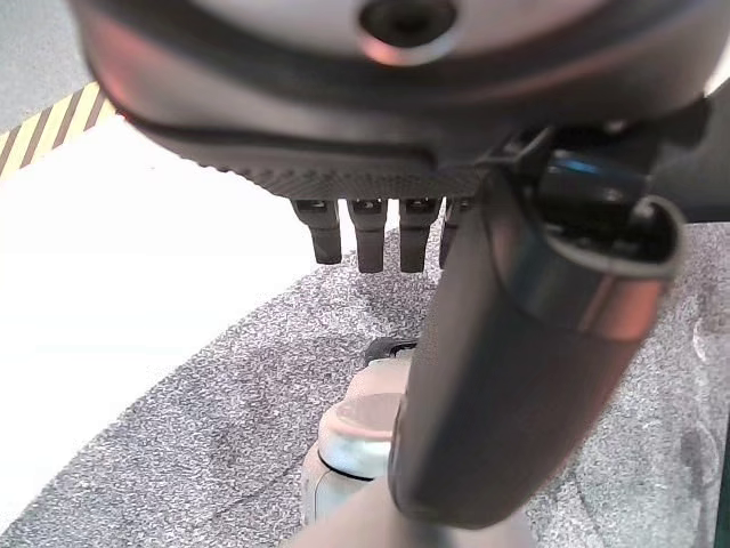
Okay, how far behind point (106, 67) does point (270, 400) sit in inches?
16.9 inches

How far is point (197, 287) from where the picture was taken in inches?
19.5 inches

Please estimate how far point (556, 293) lies from point (205, 389). (in inches)
20.7 inches

Depth estimate for point (509, 274), please. (in inches)
1.9 inches

